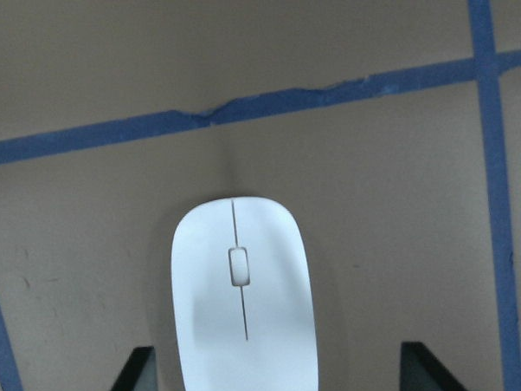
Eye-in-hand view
am i left of the mouse @ (242, 303)
Answer:
nope
What's the camera depth reading for the mouse @ (242, 303)?
Answer:
17cm
